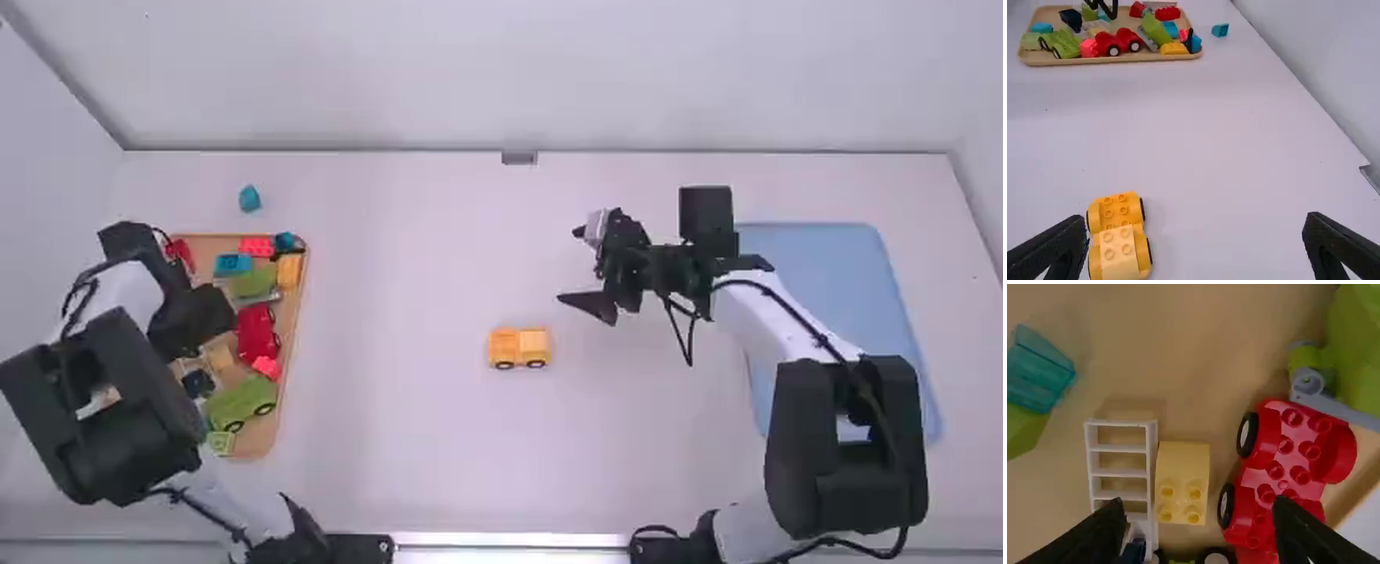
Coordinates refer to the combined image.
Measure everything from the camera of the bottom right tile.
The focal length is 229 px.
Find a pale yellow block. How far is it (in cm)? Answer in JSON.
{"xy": [1182, 482], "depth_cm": 13.5}
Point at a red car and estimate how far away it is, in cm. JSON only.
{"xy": [1278, 470], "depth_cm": 13.3}
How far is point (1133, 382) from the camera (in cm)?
14.3
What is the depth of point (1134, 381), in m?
0.143
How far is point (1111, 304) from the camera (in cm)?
13.2
